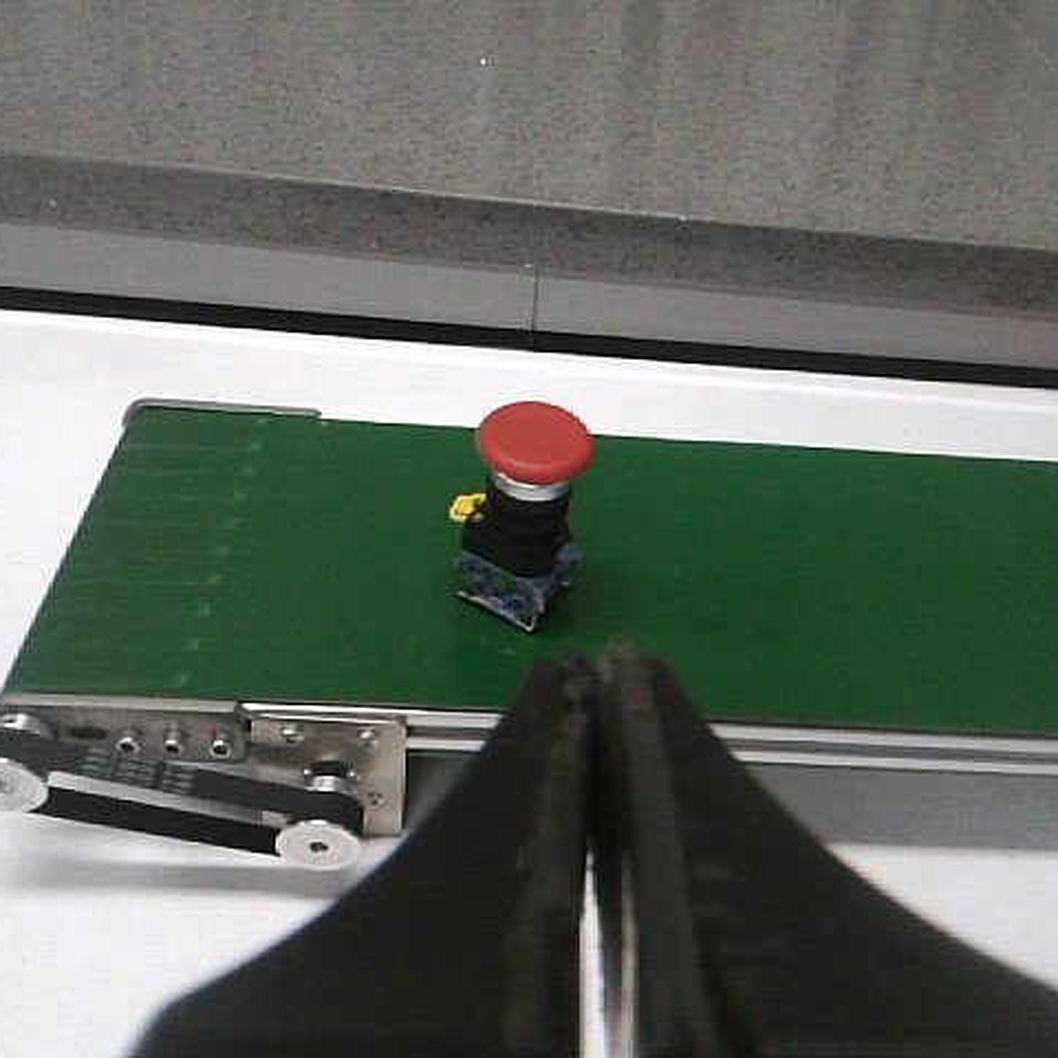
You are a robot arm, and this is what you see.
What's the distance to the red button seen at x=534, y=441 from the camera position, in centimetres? approx. 34.4cm
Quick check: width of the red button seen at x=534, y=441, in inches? approx. 1.4in
